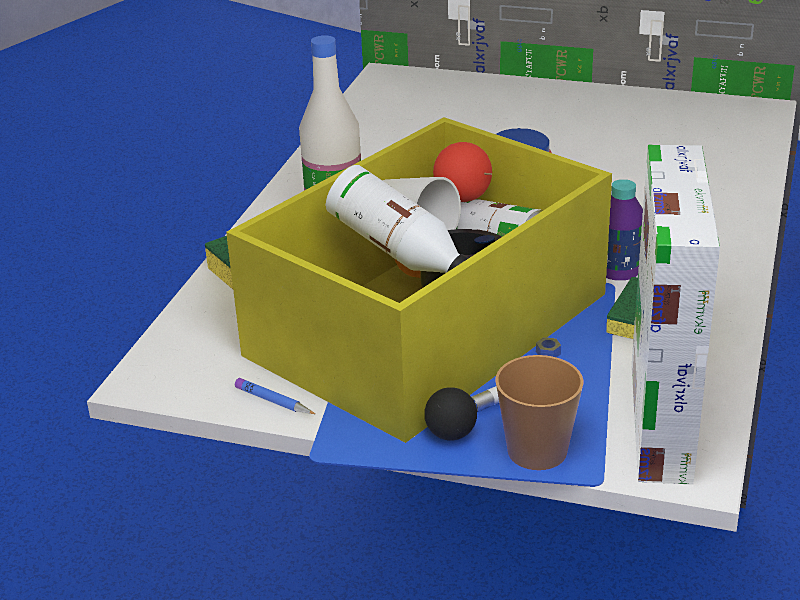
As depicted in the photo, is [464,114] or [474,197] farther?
[464,114]

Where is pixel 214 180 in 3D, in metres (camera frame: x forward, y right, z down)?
(3.846, -0.543, -0.350)

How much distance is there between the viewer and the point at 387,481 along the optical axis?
2690 mm

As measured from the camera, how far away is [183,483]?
8.879ft

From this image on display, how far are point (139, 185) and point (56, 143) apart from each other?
432mm

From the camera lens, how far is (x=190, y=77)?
4499 mm

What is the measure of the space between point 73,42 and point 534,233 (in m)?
3.71

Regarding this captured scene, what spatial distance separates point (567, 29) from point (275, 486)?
3.649 feet

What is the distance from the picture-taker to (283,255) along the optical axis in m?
1.42

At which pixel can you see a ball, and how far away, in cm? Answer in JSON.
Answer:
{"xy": [450, 413], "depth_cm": 138.0}

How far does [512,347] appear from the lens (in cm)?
151.8

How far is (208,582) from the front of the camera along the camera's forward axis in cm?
246.4

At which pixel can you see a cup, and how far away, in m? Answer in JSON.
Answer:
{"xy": [538, 425], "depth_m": 1.325}

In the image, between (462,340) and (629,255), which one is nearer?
(462,340)

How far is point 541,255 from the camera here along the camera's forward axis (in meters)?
1.50

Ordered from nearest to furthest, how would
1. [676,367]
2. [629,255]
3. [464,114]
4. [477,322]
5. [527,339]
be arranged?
[676,367]
[477,322]
[527,339]
[629,255]
[464,114]

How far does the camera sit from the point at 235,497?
2.66m

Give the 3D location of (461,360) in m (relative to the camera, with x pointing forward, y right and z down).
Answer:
(1.443, 0.068, 0.066)

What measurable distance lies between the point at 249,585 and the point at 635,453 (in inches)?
49.02
